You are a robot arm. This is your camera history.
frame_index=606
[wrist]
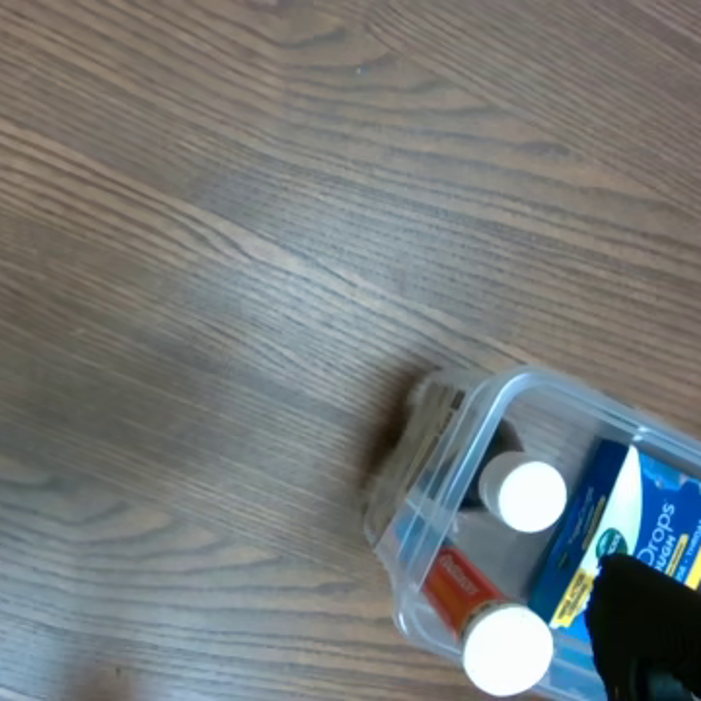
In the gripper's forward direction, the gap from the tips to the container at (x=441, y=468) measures 173 millimeters.
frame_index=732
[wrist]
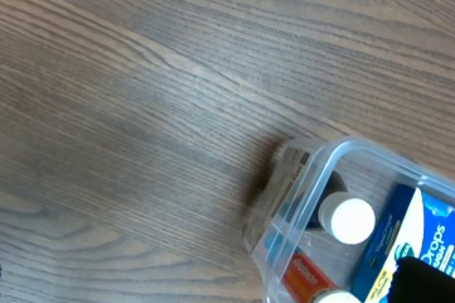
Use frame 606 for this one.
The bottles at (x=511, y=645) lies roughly 179 millimeters from the fingertips.
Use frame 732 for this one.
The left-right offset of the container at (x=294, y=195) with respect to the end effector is 75 millimeters to the right.
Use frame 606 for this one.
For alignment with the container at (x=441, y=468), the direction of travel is right.
